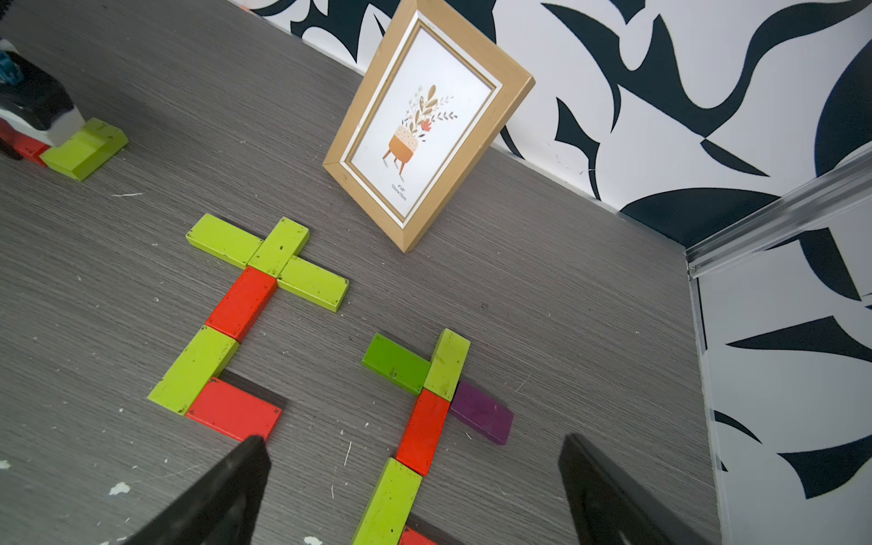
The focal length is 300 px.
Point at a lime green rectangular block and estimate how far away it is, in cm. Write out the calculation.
Pixel: (388, 507)
Edges: (369, 500), (407, 516)
Size in pixels = √((407 − 369)² + (516 − 500)²) = 41 px
True size ≈ 3.1 cm
Depth = focal length × true size ÷ size in pixels = 300 × 3.1 ÷ 41 = 22.7 cm
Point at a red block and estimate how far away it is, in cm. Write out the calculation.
Pixel: (228, 409)
Edges: (198, 396), (271, 430)
Size in pixels = √((271 − 198)² + (430 − 396)²) = 81 px
True size ≈ 6.0 cm
Depth = focal length × true size ÷ size in pixels = 300 × 6.0 ÷ 81 = 22.2 cm
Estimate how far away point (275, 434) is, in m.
0.24
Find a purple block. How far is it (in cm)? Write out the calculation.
Pixel: (477, 409)
Edges: (454, 395), (510, 430)
Size in pixels = √((510 − 454)² + (430 − 395)²) = 66 px
True size ≈ 5.9 cm
Depth = focal length × true size ÷ size in pixels = 300 × 5.9 ÷ 66 = 26.8 cm
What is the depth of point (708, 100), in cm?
36.7
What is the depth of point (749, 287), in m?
0.43
